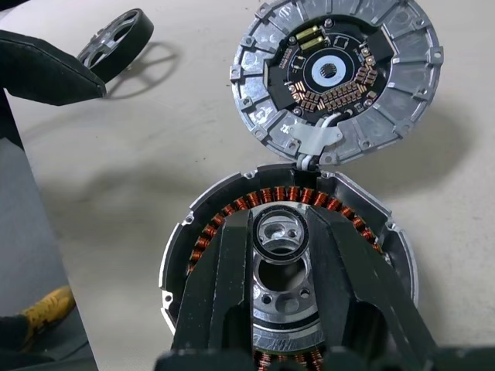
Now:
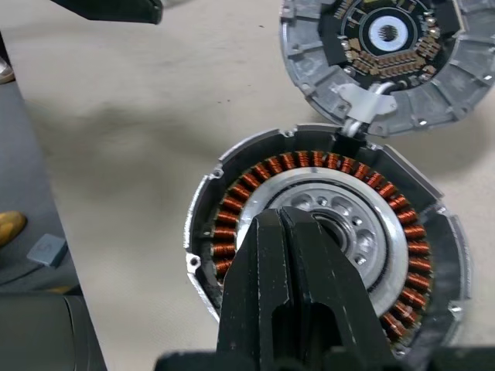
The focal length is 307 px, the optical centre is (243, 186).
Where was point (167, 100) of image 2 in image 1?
[154, 163]
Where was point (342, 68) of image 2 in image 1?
[290, 110]
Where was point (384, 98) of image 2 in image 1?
[329, 130]
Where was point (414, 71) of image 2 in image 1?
[358, 99]
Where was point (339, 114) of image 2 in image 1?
[291, 152]
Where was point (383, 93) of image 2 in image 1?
[328, 126]
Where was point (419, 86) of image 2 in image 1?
[363, 112]
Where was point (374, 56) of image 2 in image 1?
[319, 93]
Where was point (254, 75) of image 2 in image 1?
[229, 126]
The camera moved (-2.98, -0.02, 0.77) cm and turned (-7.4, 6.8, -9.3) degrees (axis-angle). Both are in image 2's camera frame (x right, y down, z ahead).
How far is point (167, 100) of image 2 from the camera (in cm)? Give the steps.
In image 1: (154, 163)
Lens distortion: small
Corrected for the turn = (154, 163) rotated by (7.4, -6.8, 9.3) degrees = (119, 103)
Parallax in x = 119 − 167 = -48 px
Pixels from centre = 119 − 243 = -124 px
Depth = (focal length × move right − pixels from centre × move ahead) / parallax = (307 × (-2.98) − (-124) × 0.77) / (-48) = (-914.86 − (-95.48)) / (-48) = -819.38 / (-48) = 17.1 cm
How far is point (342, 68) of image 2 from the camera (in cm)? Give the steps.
In image 1: (290, 110)
Lens distortion: small
Corrected for the turn = (290, 110) rotated by (7.4, -6.8, 9.3) degrees = (270, 74)
Parallax in x = 270 − 342 = -72 px
Pixels from centre = 270 − 243 = 27 px
Depth = (focal length × move right − pixels from centre × move ahead) / parallax = (307 × (-2.98) − 27 × 0.77) / (-72) = (-914.86 − 20.79) / (-72) = -935.65 / (-72) = 13.0 cm
